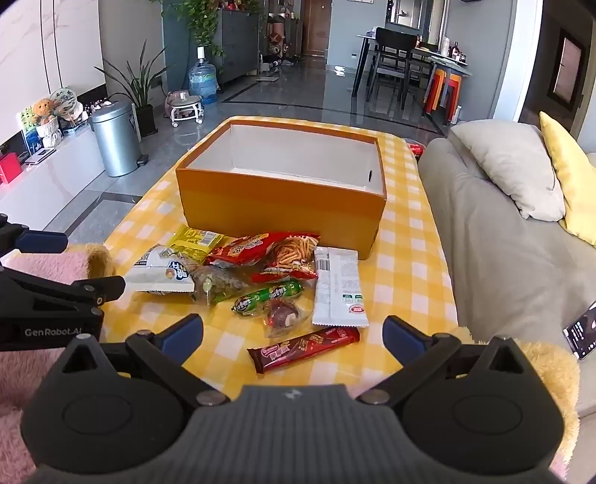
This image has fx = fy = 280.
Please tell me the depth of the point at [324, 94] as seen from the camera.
265.0 cm

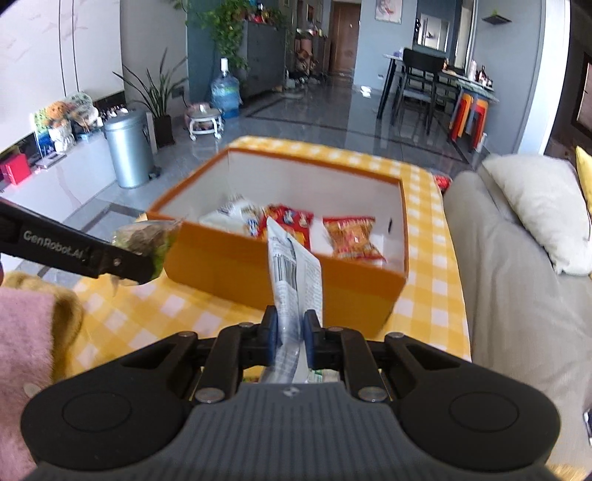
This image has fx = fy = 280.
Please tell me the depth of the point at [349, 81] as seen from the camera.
442.0 cm

